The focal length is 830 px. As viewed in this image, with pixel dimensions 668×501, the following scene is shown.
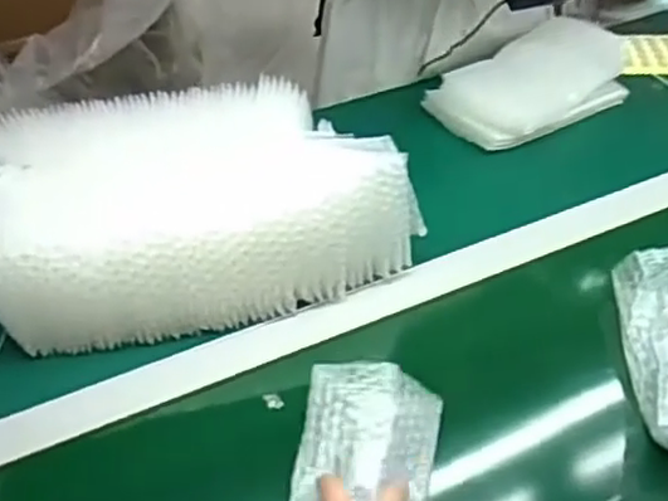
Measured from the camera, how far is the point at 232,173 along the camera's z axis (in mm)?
736

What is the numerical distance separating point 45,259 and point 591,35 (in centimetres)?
67.7

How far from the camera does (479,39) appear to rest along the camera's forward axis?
3.372 feet

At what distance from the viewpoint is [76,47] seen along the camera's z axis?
1.439 m

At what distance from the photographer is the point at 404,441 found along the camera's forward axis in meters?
0.618

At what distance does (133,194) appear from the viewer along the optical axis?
719 mm

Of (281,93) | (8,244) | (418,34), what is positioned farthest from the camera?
(418,34)

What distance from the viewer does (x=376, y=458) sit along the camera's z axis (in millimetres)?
599

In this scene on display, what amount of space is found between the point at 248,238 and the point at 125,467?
0.357 metres

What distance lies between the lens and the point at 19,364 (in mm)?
711

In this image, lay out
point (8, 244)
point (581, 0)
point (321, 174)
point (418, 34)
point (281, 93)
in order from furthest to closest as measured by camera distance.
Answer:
point (581, 0) → point (418, 34) → point (281, 93) → point (321, 174) → point (8, 244)

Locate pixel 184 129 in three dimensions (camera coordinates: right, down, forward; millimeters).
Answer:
(-142, -115, 778)

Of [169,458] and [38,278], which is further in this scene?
[169,458]

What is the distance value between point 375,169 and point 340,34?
40.4cm

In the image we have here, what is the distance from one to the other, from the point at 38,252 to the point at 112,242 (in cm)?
5.9

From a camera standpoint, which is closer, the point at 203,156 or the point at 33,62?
the point at 203,156

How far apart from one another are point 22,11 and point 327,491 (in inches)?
63.31

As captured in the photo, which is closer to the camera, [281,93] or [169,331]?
[169,331]

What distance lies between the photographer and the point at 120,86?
1.612 m

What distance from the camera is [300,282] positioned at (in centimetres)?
72.8

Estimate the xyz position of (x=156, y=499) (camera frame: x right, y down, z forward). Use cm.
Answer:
(-19.7, 27.6, 91.6)

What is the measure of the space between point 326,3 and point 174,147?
0.406 meters

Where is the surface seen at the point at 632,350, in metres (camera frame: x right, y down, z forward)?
(0.250, 0.084, 0.699)
